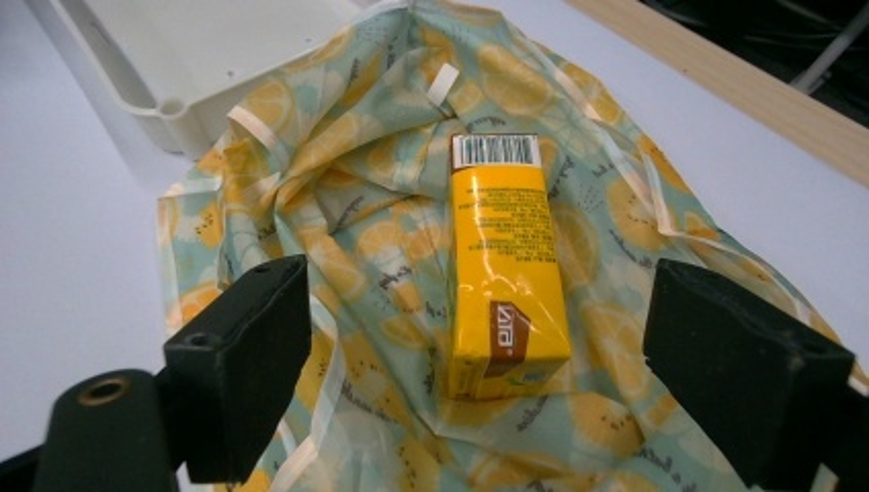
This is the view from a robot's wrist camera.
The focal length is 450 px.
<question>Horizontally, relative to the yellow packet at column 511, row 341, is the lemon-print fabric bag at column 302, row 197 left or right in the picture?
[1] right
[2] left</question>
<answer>[2] left</answer>
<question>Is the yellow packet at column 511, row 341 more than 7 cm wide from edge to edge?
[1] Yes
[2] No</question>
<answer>[2] No</answer>
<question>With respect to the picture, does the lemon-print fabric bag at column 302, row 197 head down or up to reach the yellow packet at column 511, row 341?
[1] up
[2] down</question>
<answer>[2] down</answer>
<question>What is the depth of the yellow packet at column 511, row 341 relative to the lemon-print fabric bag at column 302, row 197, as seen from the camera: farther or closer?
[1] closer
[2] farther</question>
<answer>[1] closer</answer>
